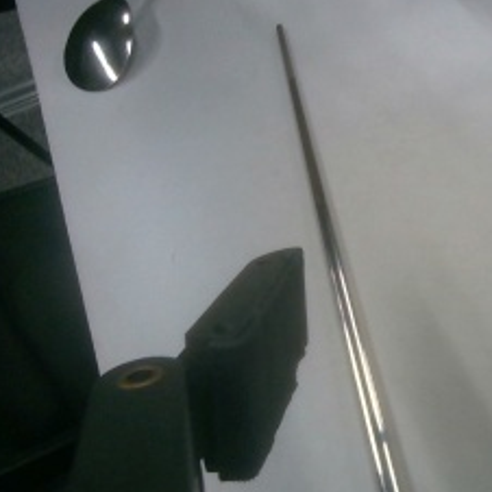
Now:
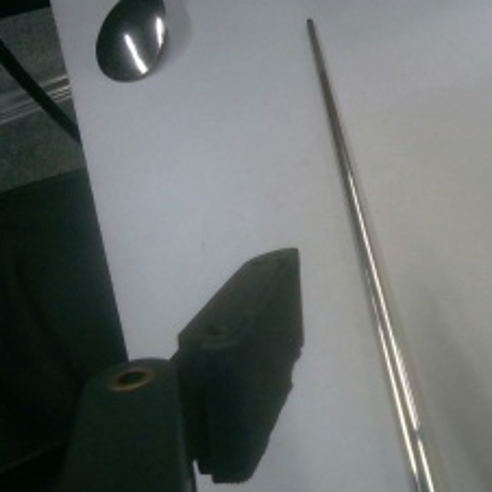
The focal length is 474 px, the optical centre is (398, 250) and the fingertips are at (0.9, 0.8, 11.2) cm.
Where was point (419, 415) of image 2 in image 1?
[384, 419]
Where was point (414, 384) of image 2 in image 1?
[380, 389]
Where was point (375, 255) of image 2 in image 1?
[343, 264]
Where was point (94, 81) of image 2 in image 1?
[62, 91]
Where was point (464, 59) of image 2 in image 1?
[434, 63]
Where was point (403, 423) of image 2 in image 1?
[370, 428]
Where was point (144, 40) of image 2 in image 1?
[113, 48]
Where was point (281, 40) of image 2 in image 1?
[251, 47]
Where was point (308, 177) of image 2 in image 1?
[277, 187]
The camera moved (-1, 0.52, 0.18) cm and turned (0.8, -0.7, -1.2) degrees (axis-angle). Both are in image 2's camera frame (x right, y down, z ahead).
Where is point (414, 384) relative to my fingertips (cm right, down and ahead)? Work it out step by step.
In image 1: (380, 389)
Lens distortion: small
With the camera's turn undone = (380, 389) rotated by (-0.8, 0.7, 1.2) degrees = (383, 396)
Shift in x = 383 - 414 = -31 px
Pixels from centre = 383 - 398 = -15 px
Depth = (focal length * move right - pixels from centre * move ahead) / shift = (474 * (-1) - (-15) * 0.18) / (-31) = (-474 - (-2.7)) / (-31) = -471.3 / (-31) = 15.2 cm
Right of the camera = (x - centre x) * depth / focal length = (414 - 398) * 15.2 / 474 = 0.5 cm
Down from the camera = (y - centre y) * depth / focal length = (384 - 250) * 15.2 / 474 = 4.3 cm
Offset = (right, down, depth) - fingertips = (0.5, 4.3, 15.2) - (0.9, 0.8, 11.2) = (-0.4, 3.5, 4.0) cm
Is that point where the fingertips would close? no
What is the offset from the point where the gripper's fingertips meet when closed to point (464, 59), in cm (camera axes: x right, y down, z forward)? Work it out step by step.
In image 1: (434, 63)
Lens distortion: small
With the camera's turn undone = (434, 63) rotated by (-0.8, 0.7, 1.2) degrees = (443, 71)
Shift in x = 443 - 464 = -21 px
Pixels from centre = 443 - 398 = 45 px
Depth = (focal length * move right - pixels from centre * move ahead) / shift = (474 * (-1) - 45 * 0.18) / (-21) = (-474 - 8.1) / (-21) = -482.1 / (-21) = 23.0 cm
Right of the camera = (x - centre x) * depth / focal length = (464 - 398) * 23.0 / 474 = 3.2 cm
Down from the camera = (y - centre y) * depth / focal length = (59 - 250) * 23.0 / 474 = -9.3 cm
Offset = (right, down, depth) - fingertips = (3.2, -9.3, 23.0) - (0.9, 0.8, 11.2) = (2.3, -10.1, 11.8) cm
Is that point where the fingertips would close? no
